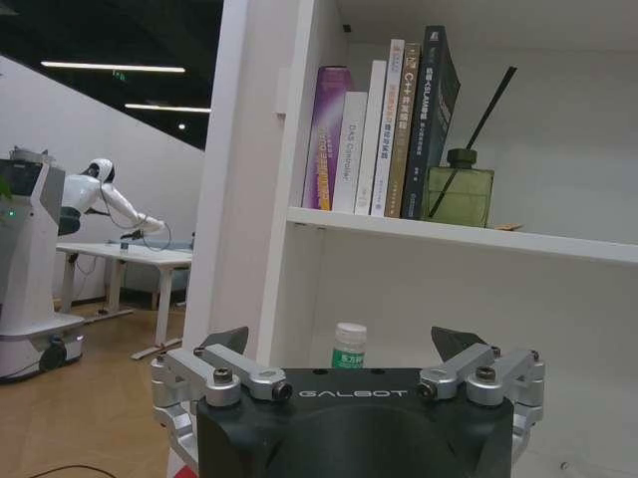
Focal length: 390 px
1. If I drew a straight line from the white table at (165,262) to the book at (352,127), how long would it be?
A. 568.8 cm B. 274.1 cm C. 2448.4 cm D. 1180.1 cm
B
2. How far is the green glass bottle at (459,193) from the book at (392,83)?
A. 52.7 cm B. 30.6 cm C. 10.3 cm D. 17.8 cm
D
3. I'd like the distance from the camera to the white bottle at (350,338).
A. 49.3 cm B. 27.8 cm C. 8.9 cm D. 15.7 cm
A
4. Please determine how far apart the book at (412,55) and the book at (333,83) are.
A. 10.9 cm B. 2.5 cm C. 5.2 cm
A
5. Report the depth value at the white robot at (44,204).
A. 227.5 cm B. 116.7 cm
A
